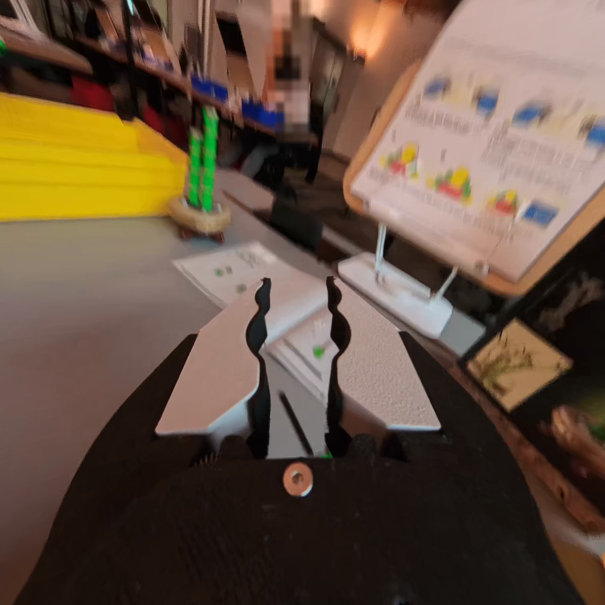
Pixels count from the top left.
Prompt: How much farther than point (x=569, y=79) is point (x=255, y=154) from the camera (metres)?
Response: 2.198

Prompt: What depth does the camera see point (x=314, y=185) at (metres)?
Response: 4.091

Prompt: Estimate the distance from the camera to point (x=345, y=212). Answer in metres.
Response: 3.345

